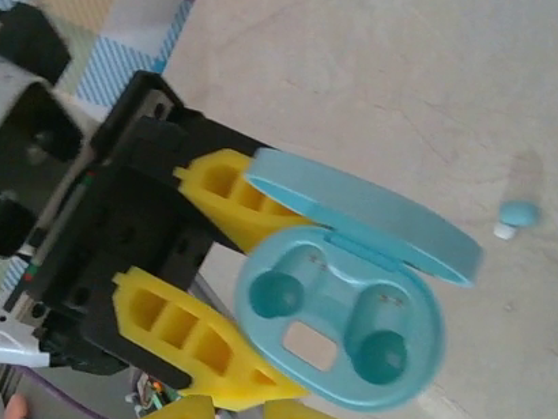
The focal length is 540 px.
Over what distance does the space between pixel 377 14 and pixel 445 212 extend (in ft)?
0.60

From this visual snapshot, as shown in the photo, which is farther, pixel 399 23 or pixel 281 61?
pixel 281 61

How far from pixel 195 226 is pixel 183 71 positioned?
48.3 centimetres

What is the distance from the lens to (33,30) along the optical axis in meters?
0.13

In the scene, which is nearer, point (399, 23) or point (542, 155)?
point (542, 155)

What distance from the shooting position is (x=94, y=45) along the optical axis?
67.3 centimetres

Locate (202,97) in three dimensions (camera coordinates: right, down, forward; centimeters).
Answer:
(-8.8, -12.8, 61.0)

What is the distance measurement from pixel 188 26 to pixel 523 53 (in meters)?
0.42

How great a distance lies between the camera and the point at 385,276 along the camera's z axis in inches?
5.46

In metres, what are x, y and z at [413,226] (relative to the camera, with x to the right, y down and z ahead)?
(0.027, 0.004, 0.112)

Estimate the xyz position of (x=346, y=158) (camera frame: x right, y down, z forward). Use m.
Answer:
(0.054, -0.041, 0.445)

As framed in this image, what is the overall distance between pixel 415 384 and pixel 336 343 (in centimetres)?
2.1

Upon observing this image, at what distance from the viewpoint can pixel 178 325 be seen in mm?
152

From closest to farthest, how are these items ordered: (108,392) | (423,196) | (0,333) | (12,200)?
(12,200) → (423,196) → (0,333) → (108,392)

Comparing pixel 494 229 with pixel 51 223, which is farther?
pixel 494 229

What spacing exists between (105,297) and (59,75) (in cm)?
6.5

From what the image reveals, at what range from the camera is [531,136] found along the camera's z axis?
0.34 metres

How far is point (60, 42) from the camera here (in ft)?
0.45

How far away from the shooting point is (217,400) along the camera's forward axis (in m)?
0.15

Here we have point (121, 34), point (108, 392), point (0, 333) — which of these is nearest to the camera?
point (0, 333)

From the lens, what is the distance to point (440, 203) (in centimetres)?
37.8

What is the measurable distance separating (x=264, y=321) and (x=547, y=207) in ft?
0.81

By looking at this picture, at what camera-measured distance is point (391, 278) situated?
0.452ft
